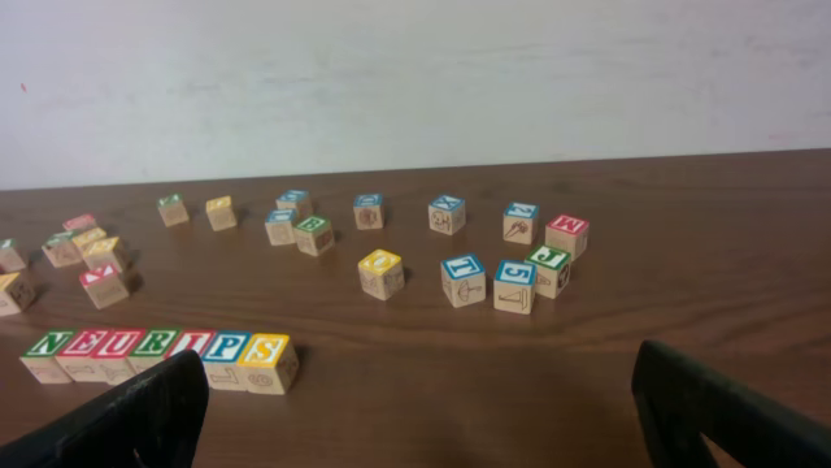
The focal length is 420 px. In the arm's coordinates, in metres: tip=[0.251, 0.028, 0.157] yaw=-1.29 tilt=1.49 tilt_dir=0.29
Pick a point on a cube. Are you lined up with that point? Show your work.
Cube: at (514, 278)
Going straight down, the gripper lands: below the image
Gap right in the image ≈ 0.067 m
Gap up in the image ≈ 0.213 m
Image right, in the arm's axes = (cos(yaw), sin(yaw)) = (cos(-1.29), sin(-1.29)) = (0.277, -0.961)
Image up, in the arm's axes = (-sin(yaw), cos(yaw)) = (0.961, 0.277)
Move = gap right × image right + gap up × image up = 0.067 × (0.277, -0.961) + 0.213 × (0.961, 0.277) = (0.223, -0.005) m
Goal = tip + move = (0.251, 0.028) + (0.223, -0.005) = (0.474, 0.023) m
Length of the move = √(0.223² + (-0.005)²) = 0.223 m
Lined up (within 0.02 m)? 0.223 ≥ 0.02, so no
